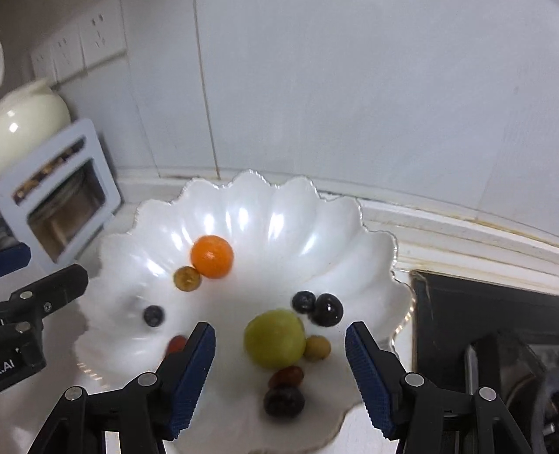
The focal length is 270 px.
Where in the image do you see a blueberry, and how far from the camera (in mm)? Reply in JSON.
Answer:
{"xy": [154, 315], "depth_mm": 226}

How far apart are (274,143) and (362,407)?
0.919 ft

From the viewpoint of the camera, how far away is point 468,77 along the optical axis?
182 mm

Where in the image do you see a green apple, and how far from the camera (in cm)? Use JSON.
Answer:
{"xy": [274, 338], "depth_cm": 17.6}

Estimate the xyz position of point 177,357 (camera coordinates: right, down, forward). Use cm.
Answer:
(-3.6, 4.5, 8.2)

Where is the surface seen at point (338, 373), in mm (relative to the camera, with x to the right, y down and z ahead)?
(45, 110, 179)

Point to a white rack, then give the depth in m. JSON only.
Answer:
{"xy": [58, 202], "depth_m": 0.276}

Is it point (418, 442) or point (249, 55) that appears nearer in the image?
point (418, 442)

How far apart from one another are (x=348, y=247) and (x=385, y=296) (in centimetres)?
7.0

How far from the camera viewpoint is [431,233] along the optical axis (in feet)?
0.97

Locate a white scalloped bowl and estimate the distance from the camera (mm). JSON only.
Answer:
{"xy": [342, 233], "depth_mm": 268}

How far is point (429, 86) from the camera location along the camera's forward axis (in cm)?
20.6

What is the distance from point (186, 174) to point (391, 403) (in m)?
0.36

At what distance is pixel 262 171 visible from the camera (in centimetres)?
32.9

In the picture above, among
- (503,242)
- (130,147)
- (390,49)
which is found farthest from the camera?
(130,147)

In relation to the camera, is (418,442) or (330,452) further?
(330,452)

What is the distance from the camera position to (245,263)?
0.29m

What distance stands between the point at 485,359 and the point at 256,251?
0.837ft

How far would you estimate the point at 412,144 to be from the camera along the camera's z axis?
252 millimetres

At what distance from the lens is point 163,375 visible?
7.2 cm

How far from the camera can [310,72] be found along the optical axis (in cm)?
23.5
